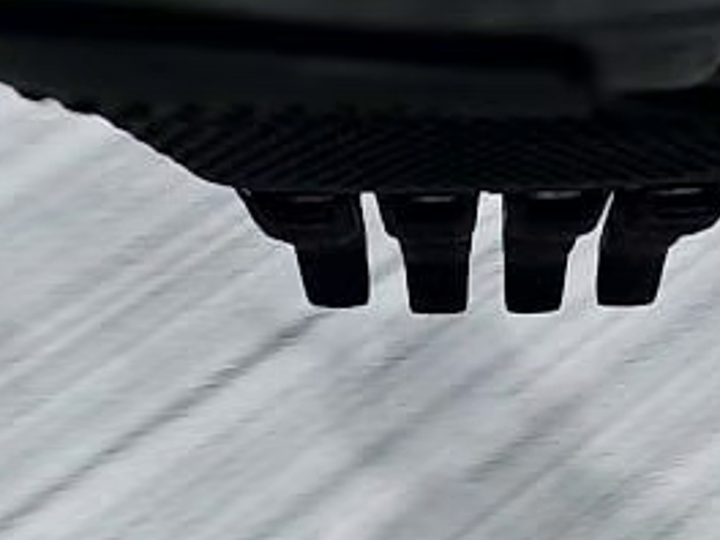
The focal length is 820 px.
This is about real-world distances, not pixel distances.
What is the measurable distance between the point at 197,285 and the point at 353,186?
0.57 m

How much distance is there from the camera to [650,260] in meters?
0.14

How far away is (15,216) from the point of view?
2.176 ft

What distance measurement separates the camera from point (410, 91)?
0.214 feet

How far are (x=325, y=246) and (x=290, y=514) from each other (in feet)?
1.63

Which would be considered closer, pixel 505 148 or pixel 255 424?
pixel 505 148

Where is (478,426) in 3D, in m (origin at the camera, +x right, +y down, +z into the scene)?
(0.090, 0.118, 0.621)

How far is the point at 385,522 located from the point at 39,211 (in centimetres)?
33.7

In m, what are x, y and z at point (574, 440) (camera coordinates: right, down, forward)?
(0.165, 0.130, 0.618)

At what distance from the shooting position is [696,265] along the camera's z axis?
2.156ft

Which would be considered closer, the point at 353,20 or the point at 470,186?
the point at 353,20

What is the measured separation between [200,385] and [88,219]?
14.6 centimetres

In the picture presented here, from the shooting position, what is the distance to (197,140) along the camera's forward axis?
0.272 feet

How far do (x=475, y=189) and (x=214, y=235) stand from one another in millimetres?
588

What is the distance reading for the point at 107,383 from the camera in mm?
628

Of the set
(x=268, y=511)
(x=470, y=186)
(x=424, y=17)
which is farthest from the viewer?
(x=268, y=511)

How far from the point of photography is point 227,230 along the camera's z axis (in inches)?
26.12

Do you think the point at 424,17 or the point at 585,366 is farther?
the point at 585,366

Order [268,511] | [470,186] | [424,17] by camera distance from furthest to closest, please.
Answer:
[268,511], [470,186], [424,17]

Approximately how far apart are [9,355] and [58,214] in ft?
0.36

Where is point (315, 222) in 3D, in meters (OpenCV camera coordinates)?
(-0.006, -0.007, 0.132)

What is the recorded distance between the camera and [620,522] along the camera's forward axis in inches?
23.58

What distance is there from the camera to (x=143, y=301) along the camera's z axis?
64.7cm
